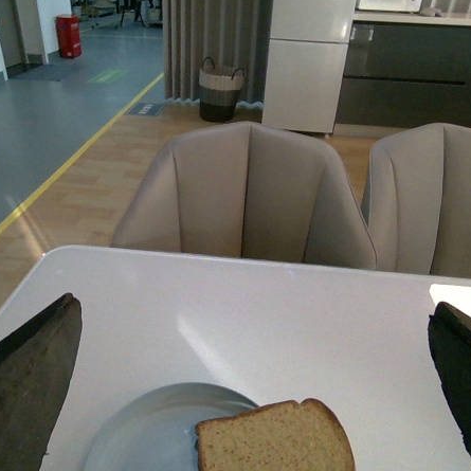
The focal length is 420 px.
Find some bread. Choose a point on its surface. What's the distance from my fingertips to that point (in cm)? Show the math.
Where the fingertips would meet: at (251, 311), depth ≈ 10.2 cm
Bread: at (273, 439), depth ≈ 39.5 cm
Ahead = object depth - fingertip depth = 39.5 - 10.2 = 29.3 cm
Right of the fingertips ≈ 4.7 cm
Down from the fingertips ≈ 18.2 cm
Distance = √(ahead² + right² + down²) = √(29.3² + 4.7² + 18.2²) = 34.8 cm
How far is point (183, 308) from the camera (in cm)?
63.5
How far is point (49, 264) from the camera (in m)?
0.727
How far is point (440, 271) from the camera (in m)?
0.902
